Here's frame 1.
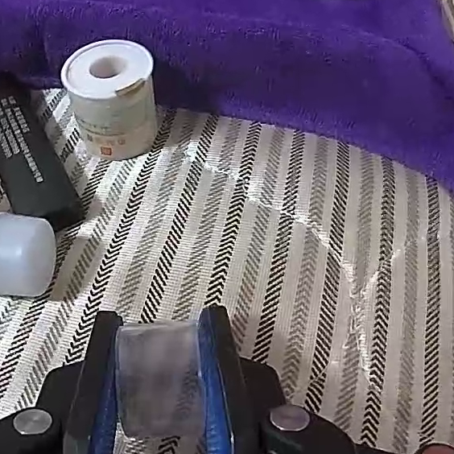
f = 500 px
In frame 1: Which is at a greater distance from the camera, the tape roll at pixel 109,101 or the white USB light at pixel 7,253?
the tape roll

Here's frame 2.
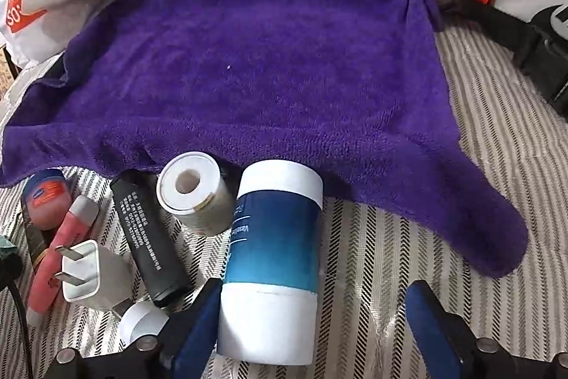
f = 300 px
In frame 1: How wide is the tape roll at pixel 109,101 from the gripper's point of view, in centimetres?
2.7 cm

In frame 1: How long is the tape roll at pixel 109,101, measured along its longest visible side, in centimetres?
4.1 cm

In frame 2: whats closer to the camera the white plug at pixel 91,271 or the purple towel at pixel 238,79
the white plug

